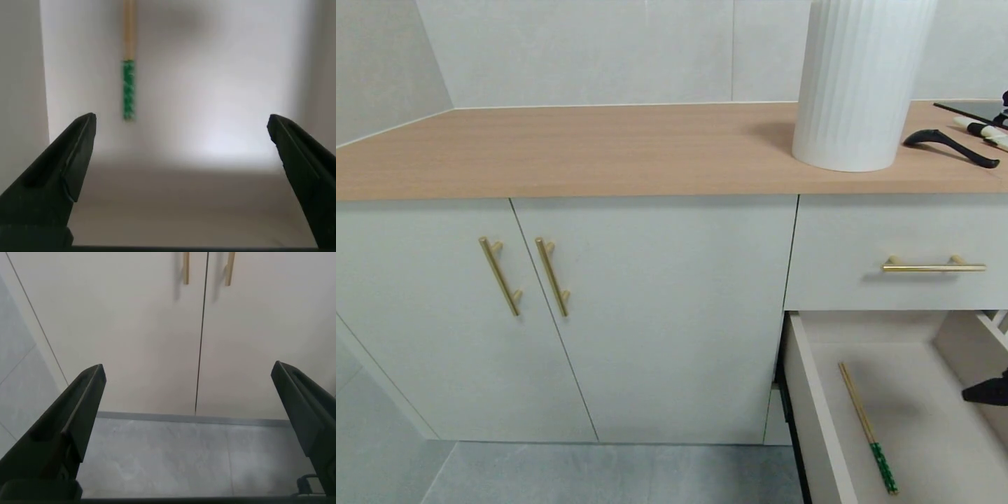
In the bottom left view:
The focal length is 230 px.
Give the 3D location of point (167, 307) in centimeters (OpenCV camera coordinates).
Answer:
(-0.3, -15.3, 49.5)

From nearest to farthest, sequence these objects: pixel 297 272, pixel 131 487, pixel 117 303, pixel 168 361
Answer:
pixel 297 272 → pixel 117 303 → pixel 168 361 → pixel 131 487

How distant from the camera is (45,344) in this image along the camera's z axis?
593 mm

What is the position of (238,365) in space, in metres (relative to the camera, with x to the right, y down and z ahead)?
(0.183, -0.035, 0.593)

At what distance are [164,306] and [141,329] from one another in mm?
80

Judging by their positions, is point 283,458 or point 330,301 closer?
point 330,301

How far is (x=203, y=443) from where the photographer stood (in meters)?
0.799

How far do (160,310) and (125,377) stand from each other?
24.0 centimetres

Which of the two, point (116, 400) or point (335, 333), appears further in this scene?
point (116, 400)

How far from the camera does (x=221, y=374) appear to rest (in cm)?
62.0

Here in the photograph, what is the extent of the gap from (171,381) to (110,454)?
348 millimetres

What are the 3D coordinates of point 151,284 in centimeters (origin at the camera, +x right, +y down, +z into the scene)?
(-3.4, -19.0, 46.2)

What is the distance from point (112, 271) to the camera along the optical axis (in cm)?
44.9

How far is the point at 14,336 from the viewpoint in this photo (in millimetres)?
525

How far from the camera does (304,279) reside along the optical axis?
431mm

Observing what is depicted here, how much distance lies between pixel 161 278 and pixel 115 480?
602 mm

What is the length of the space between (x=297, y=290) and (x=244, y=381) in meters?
0.264

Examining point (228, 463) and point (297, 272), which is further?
point (228, 463)

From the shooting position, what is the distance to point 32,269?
0.459 m

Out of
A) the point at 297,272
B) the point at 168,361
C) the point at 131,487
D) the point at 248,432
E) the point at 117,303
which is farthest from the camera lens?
the point at 248,432

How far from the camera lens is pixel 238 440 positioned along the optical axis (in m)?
0.805

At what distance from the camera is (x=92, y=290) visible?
18.95 inches

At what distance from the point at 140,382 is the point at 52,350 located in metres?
0.247
